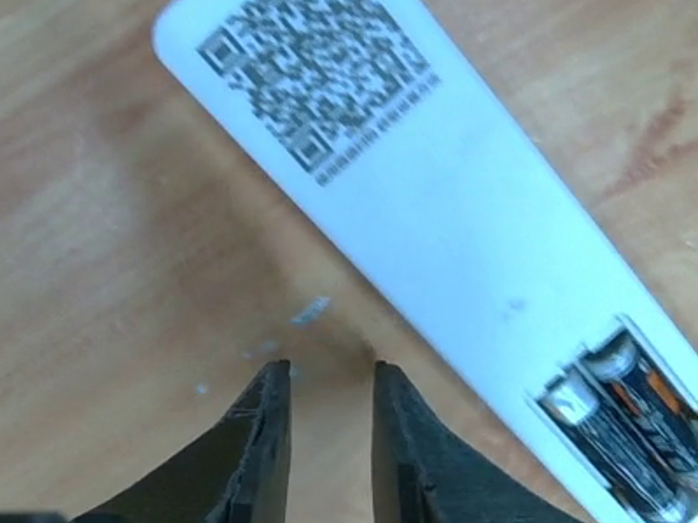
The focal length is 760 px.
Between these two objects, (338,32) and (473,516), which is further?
(338,32)

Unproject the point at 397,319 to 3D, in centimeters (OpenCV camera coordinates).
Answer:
(1.0, 1.2, 15.2)

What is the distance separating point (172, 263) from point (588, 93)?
0.084 metres

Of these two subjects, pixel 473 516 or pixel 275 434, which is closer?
pixel 473 516

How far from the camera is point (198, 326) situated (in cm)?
14.6

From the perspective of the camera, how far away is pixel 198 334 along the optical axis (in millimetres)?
147

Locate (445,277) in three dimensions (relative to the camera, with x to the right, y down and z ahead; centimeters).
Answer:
(1.6, 0.3, 12.8)

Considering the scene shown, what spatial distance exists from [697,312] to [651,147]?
38 millimetres

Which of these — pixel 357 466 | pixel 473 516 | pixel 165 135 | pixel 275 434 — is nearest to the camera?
pixel 473 516

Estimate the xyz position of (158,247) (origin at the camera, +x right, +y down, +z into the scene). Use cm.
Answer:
(-3.6, -0.3, 14.1)

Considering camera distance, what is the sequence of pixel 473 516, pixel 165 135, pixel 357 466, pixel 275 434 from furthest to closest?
pixel 357 466 > pixel 165 135 > pixel 275 434 > pixel 473 516

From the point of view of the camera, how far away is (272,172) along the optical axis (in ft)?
0.390

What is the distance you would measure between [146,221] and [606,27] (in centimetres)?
9.2

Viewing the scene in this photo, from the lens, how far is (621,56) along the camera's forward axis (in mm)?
143

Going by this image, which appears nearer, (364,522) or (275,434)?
(275,434)

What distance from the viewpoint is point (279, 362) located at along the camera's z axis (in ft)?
0.466

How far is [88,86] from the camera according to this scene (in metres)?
0.131

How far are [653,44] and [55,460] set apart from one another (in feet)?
0.464

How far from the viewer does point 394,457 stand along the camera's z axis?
0.320 feet

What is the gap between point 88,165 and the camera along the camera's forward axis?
0.135 m

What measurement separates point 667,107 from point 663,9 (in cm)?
1.8

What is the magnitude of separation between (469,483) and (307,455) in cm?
7.5

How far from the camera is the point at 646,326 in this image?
0.136 metres
